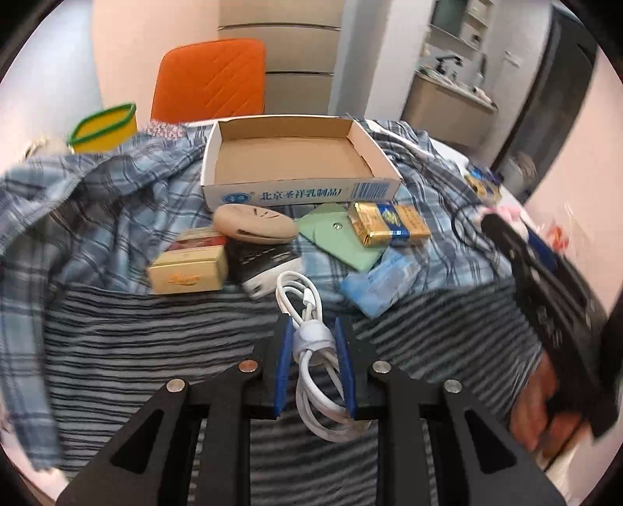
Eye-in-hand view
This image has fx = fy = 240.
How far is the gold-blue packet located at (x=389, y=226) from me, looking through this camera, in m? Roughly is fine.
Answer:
roughly 0.25 metres
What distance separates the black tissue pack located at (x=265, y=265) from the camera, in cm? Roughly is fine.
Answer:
roughly 18 centimetres
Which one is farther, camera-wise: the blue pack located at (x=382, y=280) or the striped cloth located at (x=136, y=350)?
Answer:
the blue pack
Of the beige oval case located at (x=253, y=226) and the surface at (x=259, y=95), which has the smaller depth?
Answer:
the beige oval case located at (x=253, y=226)
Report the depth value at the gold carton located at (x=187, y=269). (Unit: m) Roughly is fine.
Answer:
roughly 0.15 metres
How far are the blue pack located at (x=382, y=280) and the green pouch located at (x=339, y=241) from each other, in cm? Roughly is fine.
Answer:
roughly 7 centimetres
